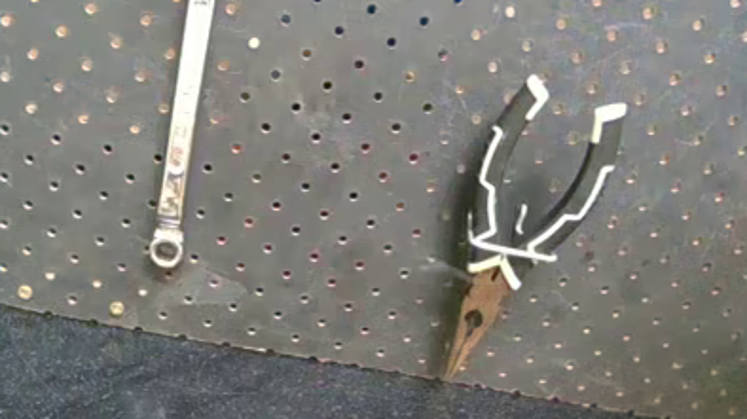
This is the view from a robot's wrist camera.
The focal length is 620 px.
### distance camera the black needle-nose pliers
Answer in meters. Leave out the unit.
0.334

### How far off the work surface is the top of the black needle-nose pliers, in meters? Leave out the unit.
0.174

